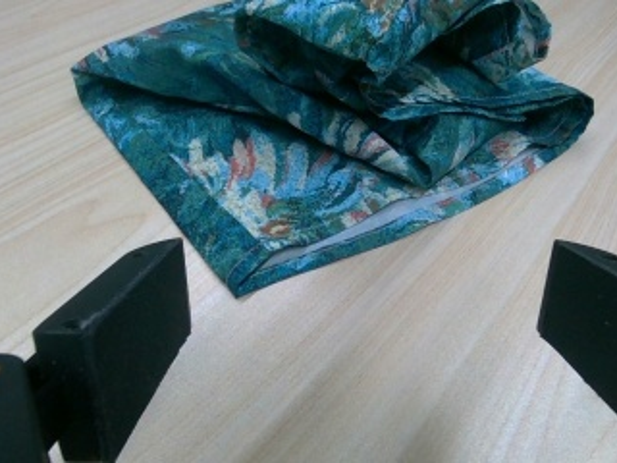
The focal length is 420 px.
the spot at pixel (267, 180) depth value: 18.4 centimetres.
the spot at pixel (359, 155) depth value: 18.0 centimetres.
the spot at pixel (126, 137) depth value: 19.8 centimetres.
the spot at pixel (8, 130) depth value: 20.4 centimetres.
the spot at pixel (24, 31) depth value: 25.5 centimetres.
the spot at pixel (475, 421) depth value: 12.8 centimetres.
